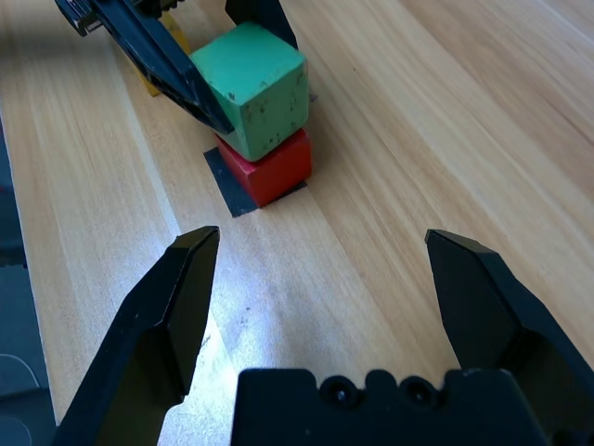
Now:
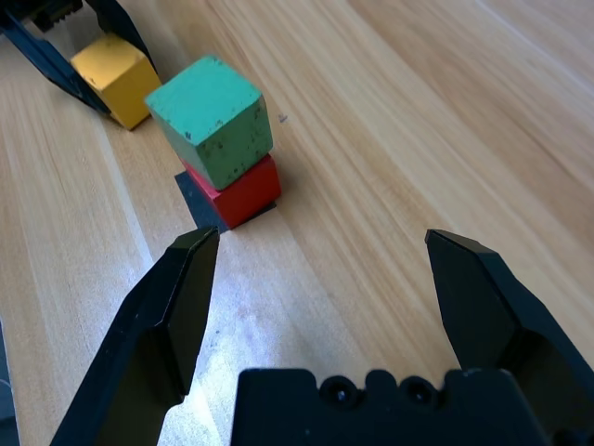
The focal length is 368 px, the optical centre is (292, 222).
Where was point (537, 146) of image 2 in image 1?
[576, 130]
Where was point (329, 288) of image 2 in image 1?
[361, 268]
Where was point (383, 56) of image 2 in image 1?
[416, 35]
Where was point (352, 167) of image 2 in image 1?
[383, 148]
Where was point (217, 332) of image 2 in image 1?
[247, 308]
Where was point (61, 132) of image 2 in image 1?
[88, 107]
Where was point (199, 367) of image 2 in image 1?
[228, 343]
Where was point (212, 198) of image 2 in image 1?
[244, 173]
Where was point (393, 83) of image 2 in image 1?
[426, 63]
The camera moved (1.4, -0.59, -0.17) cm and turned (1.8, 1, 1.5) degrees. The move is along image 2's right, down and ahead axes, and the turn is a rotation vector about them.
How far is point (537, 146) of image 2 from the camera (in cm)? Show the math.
Match in image 1: (576, 130)
Lens distortion: small
Without the rotation = (576, 130) rotated by (-1.8, -1, -1.5) degrees = (562, 136)
Disparity in x = 562 - 537 = 25 px
Pixels from centre = 562 - 292 = 270 px
Depth = (focal length * move right - pixels from centre * move ahead) / disparity = (368 * 1.4 - 270 * (-0.17)) / 25 = (515.2 - (-45.9)) / 25 = 561.1 / 25 = 22.4 cm
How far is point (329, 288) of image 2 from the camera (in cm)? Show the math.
Match in image 1: (361, 268)
Lens distortion: small
Without the rotation = (361, 268) rotated by (-1.8, -1, -1.5) degrees = (356, 278)
Disparity in x = 356 - 329 = 27 px
Pixels from centre = 356 - 292 = 64 px
Depth = (focal length * move right - pixels from centre * move ahead) / disparity = (368 * 1.4 - 64 * (-0.17)) / 27 = (515.2 - (-10.88)) / 27 = 526.08 / 27 = 19.5 cm
